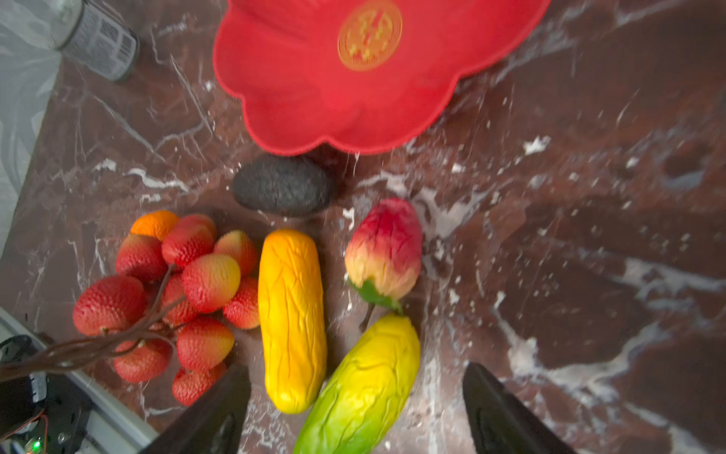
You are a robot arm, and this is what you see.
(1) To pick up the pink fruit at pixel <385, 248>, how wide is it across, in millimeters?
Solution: That'd be about 45 millimeters.
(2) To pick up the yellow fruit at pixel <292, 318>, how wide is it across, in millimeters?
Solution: That'd be about 46 millimeters.
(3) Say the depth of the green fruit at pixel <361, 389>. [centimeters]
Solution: Approximately 14 centimeters.
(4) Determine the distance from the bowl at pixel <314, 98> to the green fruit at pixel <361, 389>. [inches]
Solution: Just about 9 inches.
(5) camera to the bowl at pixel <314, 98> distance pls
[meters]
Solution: Roughly 0.24 meters from the viewpoint.
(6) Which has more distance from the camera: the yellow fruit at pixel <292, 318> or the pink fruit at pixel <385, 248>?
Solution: I think the yellow fruit.
